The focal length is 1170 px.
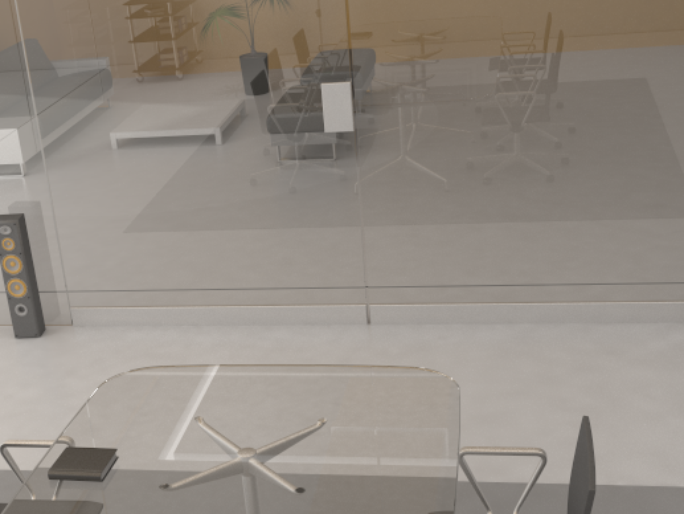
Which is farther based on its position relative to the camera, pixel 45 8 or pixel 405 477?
pixel 45 8

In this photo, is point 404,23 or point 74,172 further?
point 74,172

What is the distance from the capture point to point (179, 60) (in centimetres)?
599

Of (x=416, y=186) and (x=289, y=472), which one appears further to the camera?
(x=416, y=186)

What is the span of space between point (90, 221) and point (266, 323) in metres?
1.12

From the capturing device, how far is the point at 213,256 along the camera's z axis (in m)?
6.36

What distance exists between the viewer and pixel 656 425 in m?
5.16

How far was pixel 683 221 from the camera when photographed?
5931 millimetres

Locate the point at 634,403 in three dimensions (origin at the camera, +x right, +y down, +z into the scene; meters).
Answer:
(1.31, 0.66, 5.36)

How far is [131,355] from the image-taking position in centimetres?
621

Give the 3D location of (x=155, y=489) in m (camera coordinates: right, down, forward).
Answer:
(-0.57, 0.72, 3.56)

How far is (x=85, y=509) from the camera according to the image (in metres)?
3.48

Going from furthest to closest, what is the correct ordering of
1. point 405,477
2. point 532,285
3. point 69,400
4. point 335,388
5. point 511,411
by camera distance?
1. point 532,285
2. point 69,400
3. point 511,411
4. point 335,388
5. point 405,477

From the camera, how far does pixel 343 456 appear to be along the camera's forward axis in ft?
12.1

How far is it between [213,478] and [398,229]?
9.09ft

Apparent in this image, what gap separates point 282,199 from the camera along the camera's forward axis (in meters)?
6.18

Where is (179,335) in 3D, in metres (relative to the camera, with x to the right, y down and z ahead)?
(-0.90, 0.43, 6.41)

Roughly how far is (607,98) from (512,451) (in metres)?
2.51

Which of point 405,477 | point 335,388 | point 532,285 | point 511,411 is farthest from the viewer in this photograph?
point 532,285

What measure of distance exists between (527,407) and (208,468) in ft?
7.03

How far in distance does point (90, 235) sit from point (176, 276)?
53 cm

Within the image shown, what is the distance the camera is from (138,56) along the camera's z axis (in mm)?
6007

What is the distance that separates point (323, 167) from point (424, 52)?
0.78 metres
